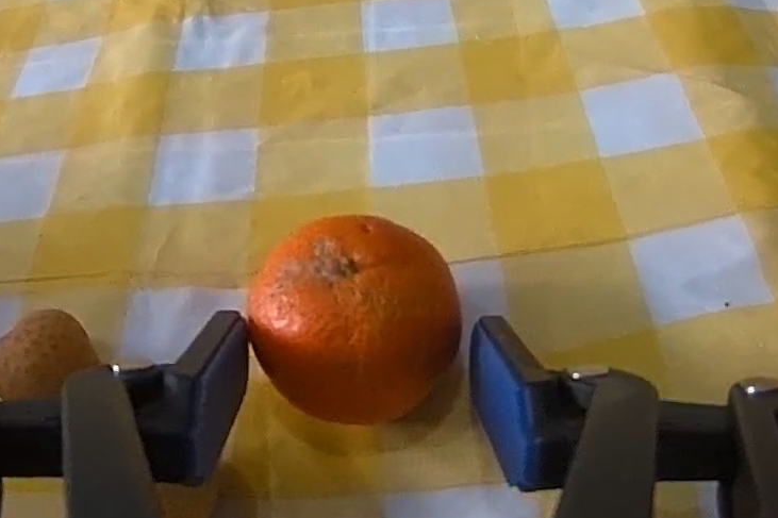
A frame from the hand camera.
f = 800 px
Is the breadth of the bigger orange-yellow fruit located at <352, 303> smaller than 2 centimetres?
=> No.
